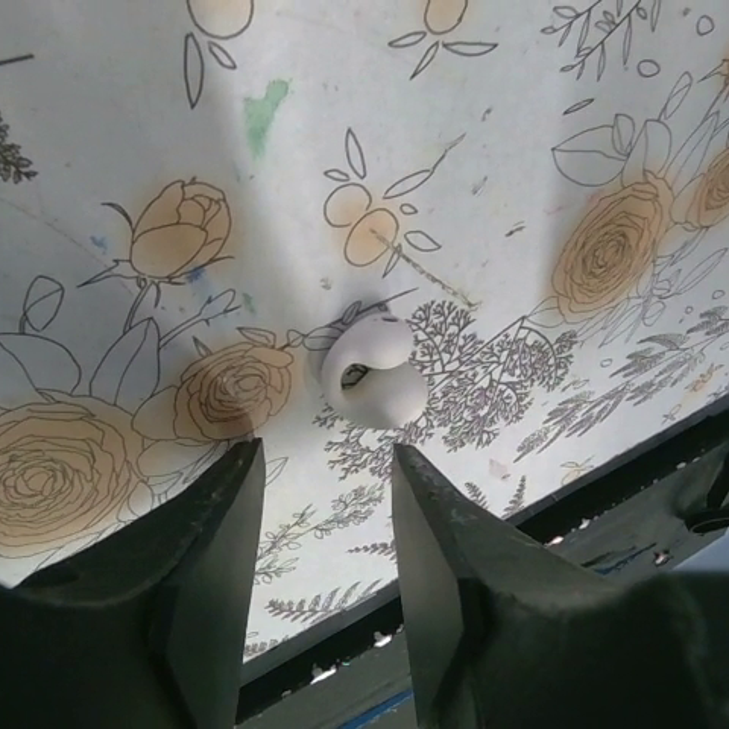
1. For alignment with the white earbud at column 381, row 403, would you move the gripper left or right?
Right
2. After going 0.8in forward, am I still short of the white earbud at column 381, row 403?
No
